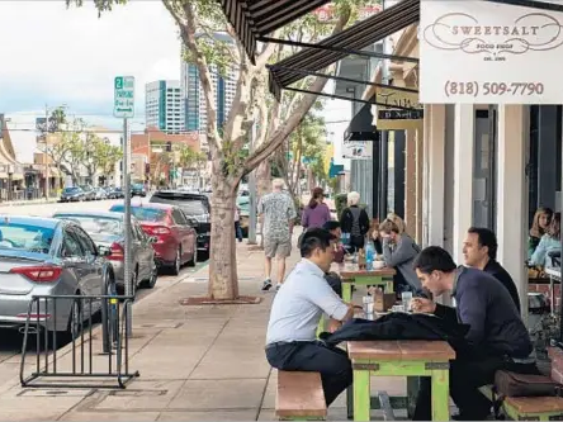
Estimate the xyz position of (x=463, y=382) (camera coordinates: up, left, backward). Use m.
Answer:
(-1.09, -1.15, -6.34)

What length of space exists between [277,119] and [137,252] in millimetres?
8372

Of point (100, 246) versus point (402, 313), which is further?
point (100, 246)

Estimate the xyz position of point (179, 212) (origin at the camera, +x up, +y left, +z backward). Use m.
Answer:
(-0.03, 2.25, -21.97)

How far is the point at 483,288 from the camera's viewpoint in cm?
633

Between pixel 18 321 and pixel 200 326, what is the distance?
8.60 ft

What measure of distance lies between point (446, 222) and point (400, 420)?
7161mm

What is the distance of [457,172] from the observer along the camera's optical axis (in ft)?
34.5

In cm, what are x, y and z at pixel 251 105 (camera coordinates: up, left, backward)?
(162, 46, -1539)

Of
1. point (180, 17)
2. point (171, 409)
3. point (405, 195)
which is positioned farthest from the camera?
point (405, 195)

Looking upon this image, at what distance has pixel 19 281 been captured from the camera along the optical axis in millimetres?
10863

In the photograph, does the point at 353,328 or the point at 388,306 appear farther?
the point at 388,306

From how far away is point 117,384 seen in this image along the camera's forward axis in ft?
29.2

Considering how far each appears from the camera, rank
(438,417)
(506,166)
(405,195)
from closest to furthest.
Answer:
(438,417), (506,166), (405,195)

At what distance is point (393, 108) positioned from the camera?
48.7 feet

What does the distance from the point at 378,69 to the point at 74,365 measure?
1391cm

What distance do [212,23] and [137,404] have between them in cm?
1708

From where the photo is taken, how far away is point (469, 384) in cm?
634

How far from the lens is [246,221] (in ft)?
112

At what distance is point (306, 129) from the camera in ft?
157

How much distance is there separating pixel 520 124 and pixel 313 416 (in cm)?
478

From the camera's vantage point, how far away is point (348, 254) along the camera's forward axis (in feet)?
57.2
